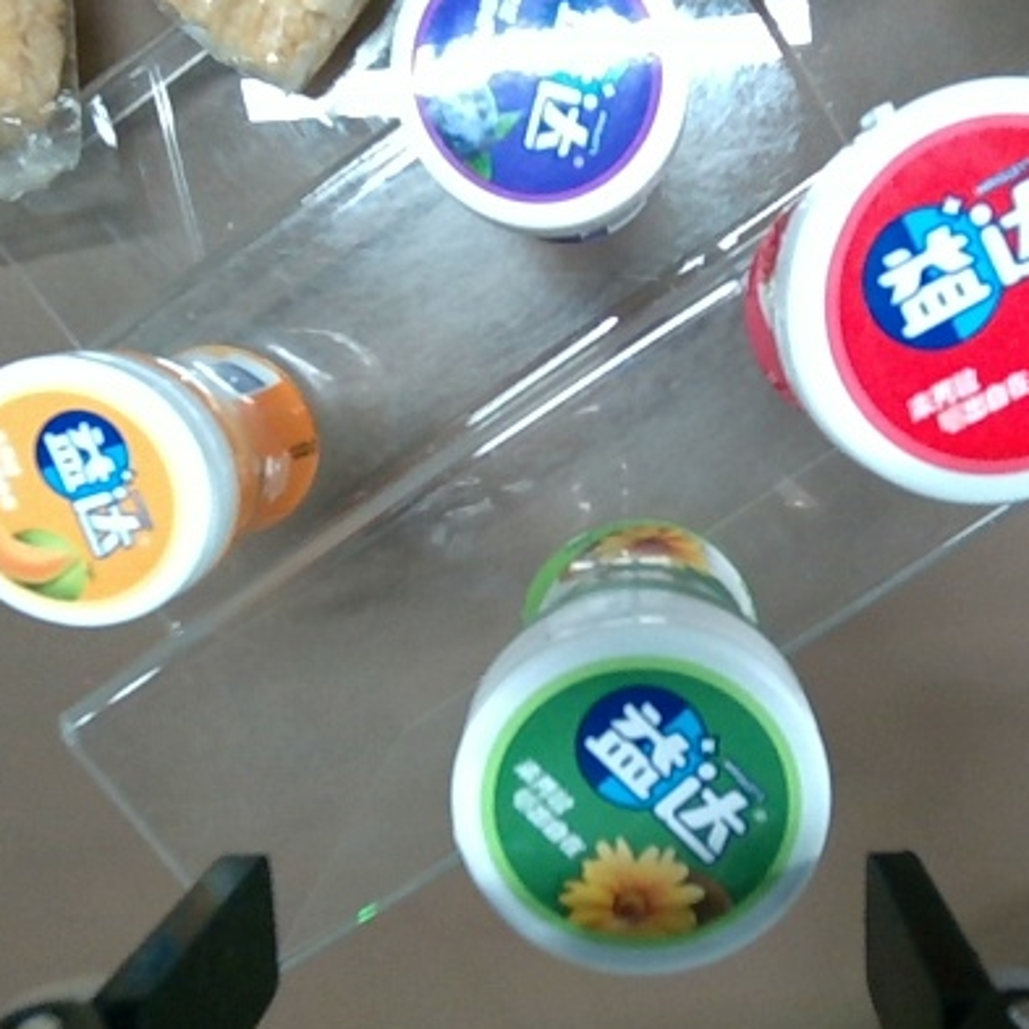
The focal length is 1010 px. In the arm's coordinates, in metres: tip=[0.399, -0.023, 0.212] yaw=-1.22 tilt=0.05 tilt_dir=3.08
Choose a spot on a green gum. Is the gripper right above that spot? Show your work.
Green gum: at (637, 792)
Where the gripper would land: (579, 863)
Error right in the image ≈ 0.010 m
Error up in the image ≈ 0.016 m
Image right, in the arm's axes = (cos(yaw), sin(yaw)) = (cos(-1.22), sin(-1.22)) = (0.344, -0.939)
Image up, in the arm's axes = (-sin(yaw), cos(yaw)) = (0.939, 0.344)
Move = error right × image right + error up × image up = 0.010 × (0.344, -0.939) + 0.016 × (0.939, 0.344) = (0.018, -0.004) m
Goal = tip + move = (0.399, -0.023) + (0.018, -0.004) = (0.417, -0.027) m
Distance to move = √(0.018² + (-0.004)²) = 0.018 m
Lined up (within 0.02 m)? 0.018 < 0.02, so yes
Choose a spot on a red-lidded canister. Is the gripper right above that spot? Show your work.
Red-lidded canister: at (991, 286)
Where the gripper would land: (579, 863)
Error right in the image ≈ 0.057 m
Error up in the image ≈ 0.085 m
Image right, in the arm's axes = (cos(yaw), sin(yaw)) = (cos(-1.22), sin(-1.22)) = (0.344, -0.939)
Image up, in the arm's axes = (-sin(yaw), cos(yaw)) = (0.939, 0.344)
Move = error right × image right + error up × image up = 0.057 × (0.344, -0.939) + 0.085 × (0.939, 0.344) = (0.099, -0.024) m
Goal = tip + move = (0.399, -0.023) + (0.099, -0.024) = (0.498, -0.047) m
Distance to move = √(0.099² + (-0.024)²) = 0.102 m
Lined up (within 0.02 m)? 0.102 ≥ 0.02, so no
